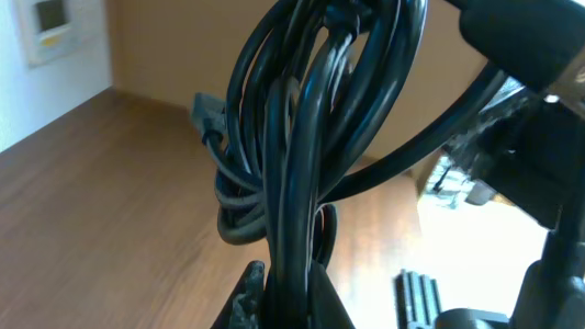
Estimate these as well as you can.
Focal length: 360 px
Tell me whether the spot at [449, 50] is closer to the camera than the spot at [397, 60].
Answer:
no
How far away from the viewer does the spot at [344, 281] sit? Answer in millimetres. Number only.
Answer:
571
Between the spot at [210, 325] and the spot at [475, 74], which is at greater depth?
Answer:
spot at [475, 74]
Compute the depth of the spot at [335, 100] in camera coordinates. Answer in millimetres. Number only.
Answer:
89
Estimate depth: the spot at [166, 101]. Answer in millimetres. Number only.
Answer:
921
